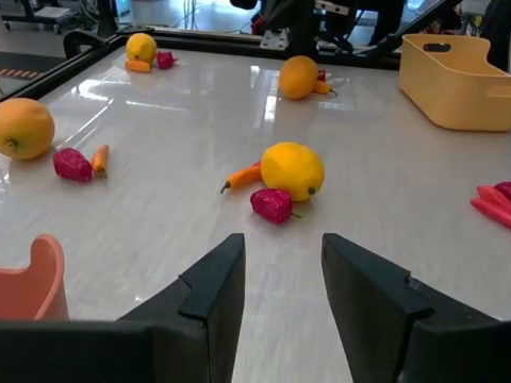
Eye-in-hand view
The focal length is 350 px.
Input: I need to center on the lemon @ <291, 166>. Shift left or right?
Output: Hmm, right.
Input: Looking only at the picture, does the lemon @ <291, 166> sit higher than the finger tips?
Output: Yes.
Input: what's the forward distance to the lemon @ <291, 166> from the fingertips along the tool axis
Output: Close to 0.195 m.
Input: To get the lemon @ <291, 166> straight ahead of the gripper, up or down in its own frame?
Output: It's down in the gripper's frame.
